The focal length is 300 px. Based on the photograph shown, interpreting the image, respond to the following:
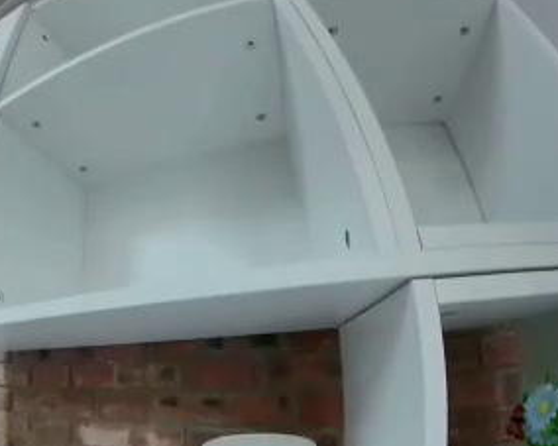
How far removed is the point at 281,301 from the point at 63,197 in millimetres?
437

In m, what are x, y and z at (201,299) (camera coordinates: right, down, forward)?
(-0.050, 0.050, 0.195)

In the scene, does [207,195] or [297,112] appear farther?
[207,195]

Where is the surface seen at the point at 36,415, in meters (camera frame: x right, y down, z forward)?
(-0.467, 0.371, 0.369)

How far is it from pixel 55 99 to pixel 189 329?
0.363 m

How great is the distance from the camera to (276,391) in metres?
0.425

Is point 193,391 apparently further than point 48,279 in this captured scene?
Yes

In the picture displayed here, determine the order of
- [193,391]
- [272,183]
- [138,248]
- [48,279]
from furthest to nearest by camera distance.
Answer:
1. [272,183]
2. [138,248]
3. [193,391]
4. [48,279]

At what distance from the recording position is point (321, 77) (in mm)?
275

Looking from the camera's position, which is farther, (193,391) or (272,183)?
(272,183)

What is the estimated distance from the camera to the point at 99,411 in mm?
388

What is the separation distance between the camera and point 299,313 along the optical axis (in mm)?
284

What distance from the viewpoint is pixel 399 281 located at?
20.8 cm

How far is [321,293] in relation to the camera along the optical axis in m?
0.219

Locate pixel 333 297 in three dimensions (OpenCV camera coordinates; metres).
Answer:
(0.042, 0.054, 0.234)

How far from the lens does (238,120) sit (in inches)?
19.48

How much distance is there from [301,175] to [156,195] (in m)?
0.241

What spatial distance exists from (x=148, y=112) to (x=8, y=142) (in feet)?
0.690

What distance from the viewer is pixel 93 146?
17.35 inches

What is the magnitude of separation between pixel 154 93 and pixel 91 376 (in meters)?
0.493

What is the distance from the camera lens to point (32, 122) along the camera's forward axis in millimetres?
354

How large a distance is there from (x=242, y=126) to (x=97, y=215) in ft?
0.973

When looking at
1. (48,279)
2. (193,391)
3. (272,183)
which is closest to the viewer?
(48,279)
